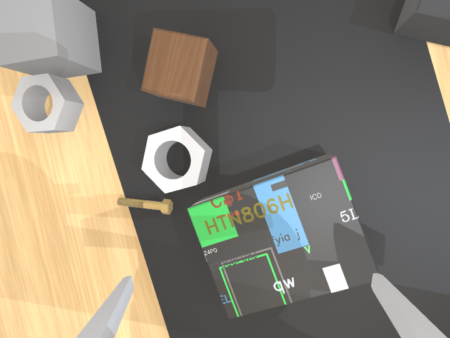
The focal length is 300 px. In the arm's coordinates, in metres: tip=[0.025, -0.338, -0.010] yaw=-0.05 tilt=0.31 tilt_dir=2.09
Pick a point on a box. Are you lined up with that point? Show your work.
Box: at (284, 238)
Spot straight below the gripper: (261, 236)
Gap right in the picture: about 0.012 m
Gap up in the picture: about 0.001 m
Picture right, in the arm's axes = (cos(yaw), sin(yaw)) = (cos(-0.05), sin(-0.05)) = (0.999, -0.050)
Picture up, in the arm's axes = (-sin(yaw), cos(yaw)) = (0.050, 0.999)
Move = gap right * picture right + gap up * picture up = 0.012 * (0.999, -0.050) + 0.001 * (0.050, 0.999) = (0.012, 0.000) m
Goal = tip + move = (0.025, -0.338) + (0.012, 0.000) = (0.037, -0.338) m
Distance to move = sqrt(0.012^2 + 0.000^2) = 0.012 m
Lined up (within 0.02 m)? 0.012 < 0.02, so yes
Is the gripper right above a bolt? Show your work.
Bolt: at (147, 204)
Spot straight below the gripper: (261, 236)
Gap right in the picture: about -0.082 m
Gap up in the picture: about 0.012 m
Picture right, in the arm's axes = (cos(yaw), sin(yaw)) = (cos(-0.05), sin(-0.05)) = (0.999, -0.050)
Picture up, in the arm's axes = (-sin(yaw), cos(yaw)) = (0.050, 0.999)
Move = gap right * picture right + gap up * picture up = -0.082 * (0.999, -0.050) + 0.012 * (0.050, 0.999) = (-0.081, 0.016) m
Goal = tip + move = (0.025, -0.338) + (-0.081, 0.016) = (-0.056, -0.322) m
Distance to move = sqrt((-0.081)^2 + 0.016^2) = 0.083 m
Lined up (within 0.02 m)? 0.083 >= 0.02, so no
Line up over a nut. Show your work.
Nut: at (160, 164)
Spot straight below the gripper: (261, 236)
Gap right in the picture: about -0.069 m
Gap up in the picture: about 0.040 m
Picture right, in the arm's axes = (cos(yaw), sin(yaw)) = (cos(-0.05), sin(-0.05)) = (0.999, -0.050)
Picture up, in the arm's axes = (-sin(yaw), cos(yaw)) = (0.050, 0.999)
Move = gap right * picture right + gap up * picture up = -0.069 * (0.999, -0.050) + 0.040 * (0.050, 0.999) = (-0.067, 0.043) m
Goal = tip + move = (0.025, -0.338) + (-0.067, 0.043) = (-0.042, -0.295) m
Distance to move = sqrt((-0.067)^2 + 0.043^2) = 0.080 m
Lined up before moving (within 0.02 m)? 0.080 >= 0.02, so no
